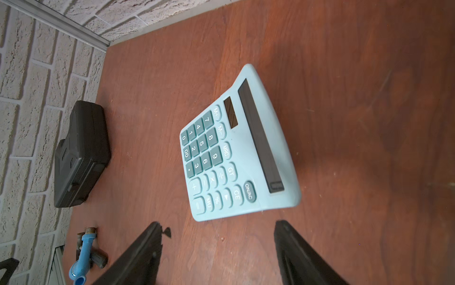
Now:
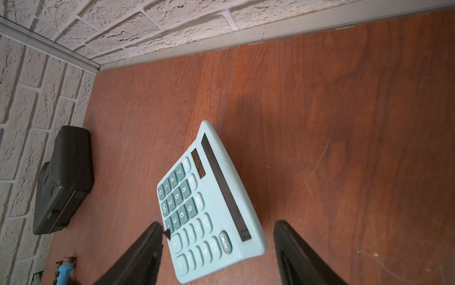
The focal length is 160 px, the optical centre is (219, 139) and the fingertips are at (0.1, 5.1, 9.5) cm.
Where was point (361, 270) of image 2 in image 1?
[433, 202]
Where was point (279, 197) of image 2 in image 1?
[326, 140]
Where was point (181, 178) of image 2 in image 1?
[208, 126]
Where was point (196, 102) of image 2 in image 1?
[223, 58]
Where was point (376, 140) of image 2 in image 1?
[453, 59]
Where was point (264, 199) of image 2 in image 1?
[307, 145]
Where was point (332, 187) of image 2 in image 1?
[395, 120]
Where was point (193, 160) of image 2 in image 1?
[225, 108]
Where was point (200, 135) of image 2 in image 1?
[239, 81]
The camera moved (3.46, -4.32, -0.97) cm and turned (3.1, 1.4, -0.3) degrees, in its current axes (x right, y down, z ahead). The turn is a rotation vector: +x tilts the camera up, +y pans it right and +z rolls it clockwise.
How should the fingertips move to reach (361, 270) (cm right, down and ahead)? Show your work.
Match in image 1: (433, 202)
Lens distortion: small
With the camera's turn undone = (433, 202) rotated by (-3.1, -1.4, 0.3) degrees = (427, 211)
Parallax in x = 427 - 361 = 66 px
Pixels from centre = 427 - 219 = 208 px
Depth = (focal length · move right - pixels from centre · move ahead) / parallax = (160 · 3.46 - 208 · (-0.97)) / 66 = (553.6 - (-201.76)) / 66 = 755.36 / 66 = 11.4 cm
Right of the camera ≈ 10.2 cm
Down from the camera ≈ 8.7 cm
From the fingertips = (right, down, depth) - fingertips = (10.2, 8.7, 11.4) - (0.1, 5.1, 9.5) = (10.1, 3.6, 1.9) cm
Would the fingertips close on that exact spot? no
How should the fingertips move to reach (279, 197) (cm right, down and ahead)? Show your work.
Match in image 1: (326, 140)
Lens distortion: small, but non-square pixels can throw off triangulation
Depth by eye ≈ 15.5 cm
Right of the camera ≈ 5.8 cm
Down from the camera ≈ 5.2 cm
From the fingertips = (right, down, depth) - fingertips = (5.8, 5.2, 15.5) - (0.1, 5.1, 9.5) = (5.7, 0.1, 6.0) cm
Would the fingertips close on that exact spot? no
